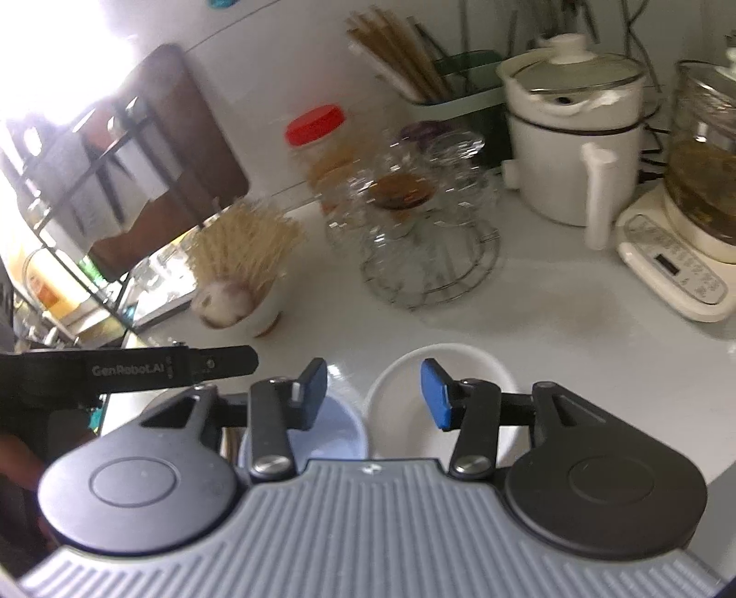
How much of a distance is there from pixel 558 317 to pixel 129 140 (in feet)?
1.760

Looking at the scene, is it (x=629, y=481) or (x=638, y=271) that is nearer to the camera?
(x=629, y=481)

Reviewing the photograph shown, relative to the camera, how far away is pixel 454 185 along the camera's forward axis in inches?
12.47

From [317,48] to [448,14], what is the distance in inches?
8.08

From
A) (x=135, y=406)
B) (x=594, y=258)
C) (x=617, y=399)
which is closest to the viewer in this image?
(x=617, y=399)

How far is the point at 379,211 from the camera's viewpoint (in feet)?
1.001

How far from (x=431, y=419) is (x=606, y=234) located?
0.253 m

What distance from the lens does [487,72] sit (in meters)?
0.385

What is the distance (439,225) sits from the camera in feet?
0.993

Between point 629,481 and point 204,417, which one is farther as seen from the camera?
point 204,417

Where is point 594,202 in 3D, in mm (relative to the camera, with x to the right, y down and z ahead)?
(213, -76, 266)

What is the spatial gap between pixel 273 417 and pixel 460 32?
0.554 m

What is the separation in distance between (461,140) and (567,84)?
129mm

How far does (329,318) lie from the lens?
0.398 metres

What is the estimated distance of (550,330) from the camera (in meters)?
0.288

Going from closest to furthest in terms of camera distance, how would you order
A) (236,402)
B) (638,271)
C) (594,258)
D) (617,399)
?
(236,402)
(617,399)
(638,271)
(594,258)

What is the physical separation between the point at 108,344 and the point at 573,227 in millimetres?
885

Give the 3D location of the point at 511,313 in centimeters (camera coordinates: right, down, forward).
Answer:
(14.0, 3.1, 31.7)

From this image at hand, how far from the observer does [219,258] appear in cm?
38.6

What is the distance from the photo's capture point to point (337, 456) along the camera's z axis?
0.280m

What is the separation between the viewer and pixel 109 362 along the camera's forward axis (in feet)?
0.364

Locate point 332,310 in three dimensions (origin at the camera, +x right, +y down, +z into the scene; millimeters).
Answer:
(-47, 34, 406)

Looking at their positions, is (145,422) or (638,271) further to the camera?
(638,271)
